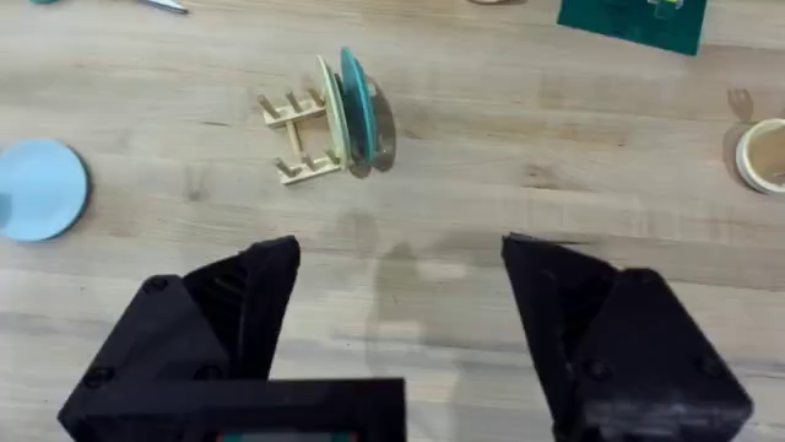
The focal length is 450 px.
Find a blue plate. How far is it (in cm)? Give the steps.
Position in the image: (39, 188)
Endpoints: (45, 139), (45, 240)
Apparent size = 240 − 139 = 101 px
Real size ≈ 11.3 cm
Distance from the camera = focal length × real size / apparent size = 450 × 11.3 / 101 = 50.3 cm
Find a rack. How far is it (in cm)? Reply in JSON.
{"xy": [298, 135], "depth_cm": 50.6}
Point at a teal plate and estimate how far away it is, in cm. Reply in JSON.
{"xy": [357, 104], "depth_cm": 40.2}
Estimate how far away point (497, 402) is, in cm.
47.3
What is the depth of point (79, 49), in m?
0.520
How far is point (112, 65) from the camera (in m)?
0.518
